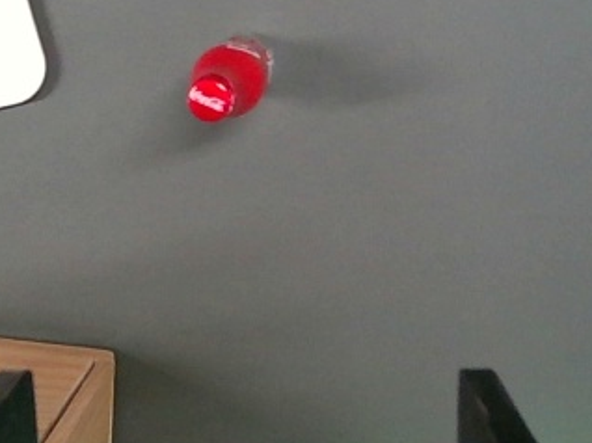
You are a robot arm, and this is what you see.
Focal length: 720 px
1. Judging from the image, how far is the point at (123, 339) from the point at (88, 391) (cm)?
7.6 cm
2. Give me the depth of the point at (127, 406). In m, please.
0.698 m
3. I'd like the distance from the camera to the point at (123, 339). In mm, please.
675 mm
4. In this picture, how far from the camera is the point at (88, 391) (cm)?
60.8 cm
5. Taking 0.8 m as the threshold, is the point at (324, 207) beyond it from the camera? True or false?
false
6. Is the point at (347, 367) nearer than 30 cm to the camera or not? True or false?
false
